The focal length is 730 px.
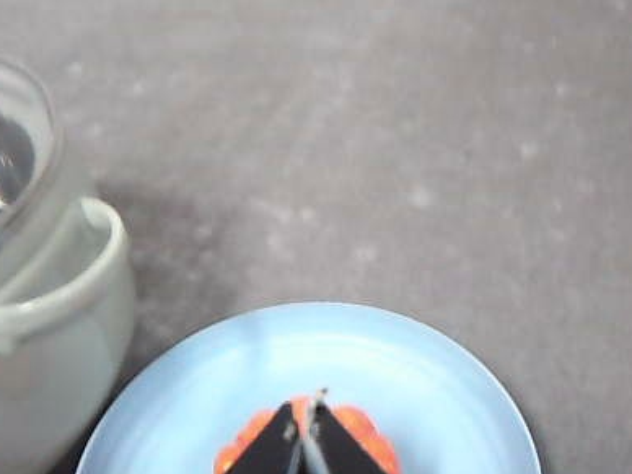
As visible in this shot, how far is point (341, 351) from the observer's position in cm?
38.0

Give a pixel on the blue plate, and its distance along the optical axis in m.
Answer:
[453,414], 0.346 m

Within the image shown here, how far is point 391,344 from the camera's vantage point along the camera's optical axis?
37.2cm

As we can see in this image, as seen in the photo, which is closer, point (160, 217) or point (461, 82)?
point (160, 217)

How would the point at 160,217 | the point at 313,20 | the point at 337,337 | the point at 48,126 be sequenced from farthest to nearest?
1. the point at 313,20
2. the point at 160,217
3. the point at 337,337
4. the point at 48,126

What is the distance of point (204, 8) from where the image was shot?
0.750 m

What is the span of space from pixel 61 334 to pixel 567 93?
415 millimetres

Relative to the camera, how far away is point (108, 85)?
64.5cm

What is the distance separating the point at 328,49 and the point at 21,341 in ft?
1.454

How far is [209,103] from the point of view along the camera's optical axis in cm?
60.4

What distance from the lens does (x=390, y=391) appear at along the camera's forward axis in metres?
0.363

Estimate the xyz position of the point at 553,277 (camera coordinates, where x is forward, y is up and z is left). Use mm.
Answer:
(415, -23, -133)

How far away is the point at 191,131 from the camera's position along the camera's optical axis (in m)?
0.576

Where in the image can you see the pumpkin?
[368,445]

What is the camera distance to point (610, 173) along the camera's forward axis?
479 mm

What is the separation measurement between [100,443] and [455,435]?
165 mm

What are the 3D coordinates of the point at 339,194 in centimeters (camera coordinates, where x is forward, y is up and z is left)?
(49.4, 2.8, -1.6)

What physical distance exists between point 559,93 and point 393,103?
0.122 m

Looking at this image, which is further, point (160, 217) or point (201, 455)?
point (160, 217)
